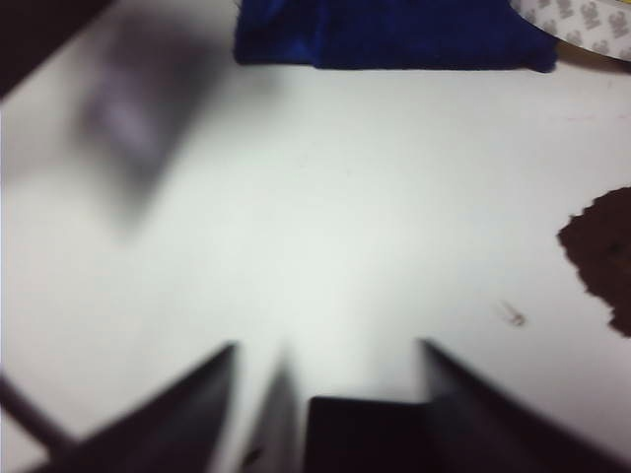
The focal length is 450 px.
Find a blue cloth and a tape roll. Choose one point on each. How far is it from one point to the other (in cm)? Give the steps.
Blue cloth: pixel (320, 33), depth ≈ 28.8 cm
Tape roll: pixel (596, 25), depth ≈ 25.8 cm
Offset in the image plane ≈ 15.9 cm
Depth offset = 28.8 − 25.8 = 3.0 cm
Distance = √(offset in the image plane² + depth offset²) = √(15.9² + 3.0²) = 16.2 cm
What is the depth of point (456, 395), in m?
0.082
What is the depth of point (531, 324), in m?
0.160
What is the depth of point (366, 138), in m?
0.237
